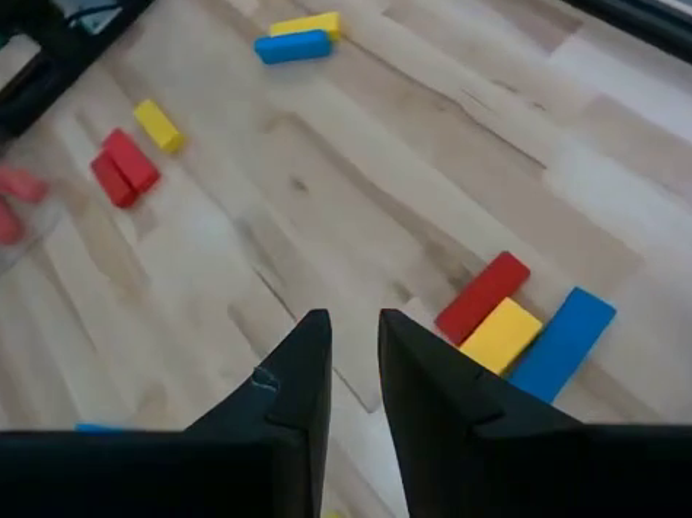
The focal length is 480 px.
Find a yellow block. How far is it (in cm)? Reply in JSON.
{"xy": [506, 331], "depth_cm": 31.7}
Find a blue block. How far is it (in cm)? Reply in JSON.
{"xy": [551, 360], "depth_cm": 31.4}
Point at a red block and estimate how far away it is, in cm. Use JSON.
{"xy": [493, 285], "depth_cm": 34.4}
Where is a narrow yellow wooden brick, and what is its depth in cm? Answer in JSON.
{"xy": [325, 22], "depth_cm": 47.3}
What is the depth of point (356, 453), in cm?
35.5
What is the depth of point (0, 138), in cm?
61.7
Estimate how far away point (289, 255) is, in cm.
42.7
